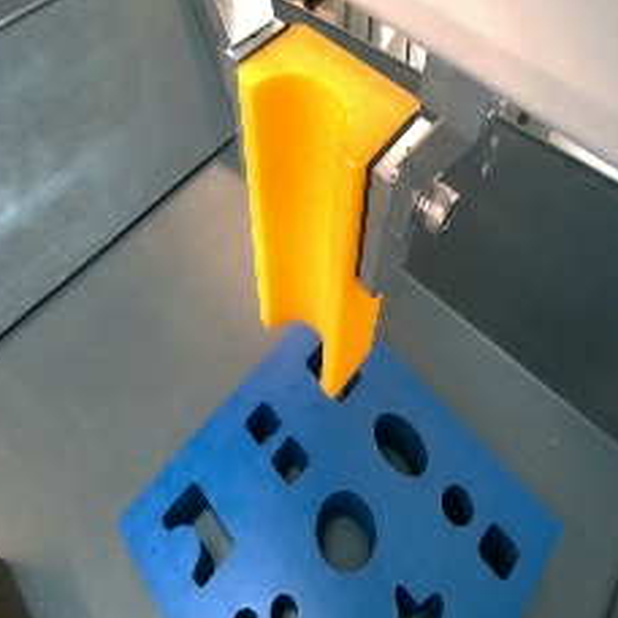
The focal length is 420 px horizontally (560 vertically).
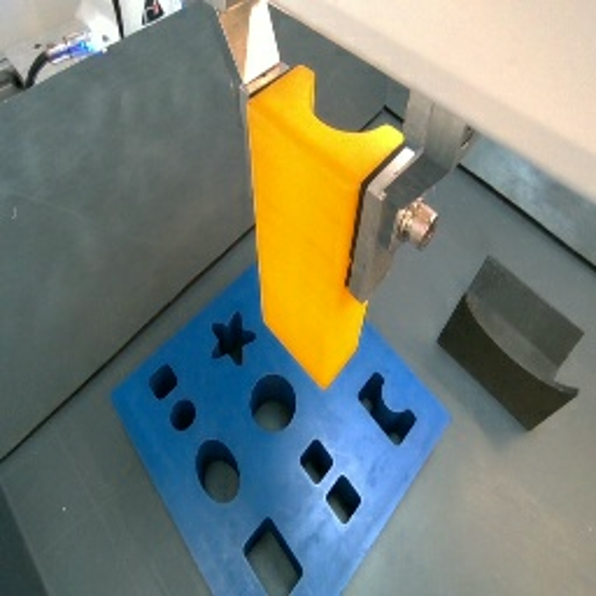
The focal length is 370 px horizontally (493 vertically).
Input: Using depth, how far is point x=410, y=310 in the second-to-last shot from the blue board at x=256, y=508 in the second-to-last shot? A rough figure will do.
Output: ~23 centimetres.
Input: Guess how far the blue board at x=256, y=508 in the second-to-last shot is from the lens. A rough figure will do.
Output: ~31 centimetres.
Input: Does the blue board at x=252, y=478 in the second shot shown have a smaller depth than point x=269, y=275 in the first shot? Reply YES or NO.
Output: NO.
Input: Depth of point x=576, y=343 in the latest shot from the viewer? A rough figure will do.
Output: ~41 centimetres.
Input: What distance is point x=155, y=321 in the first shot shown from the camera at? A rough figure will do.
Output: ~45 centimetres.
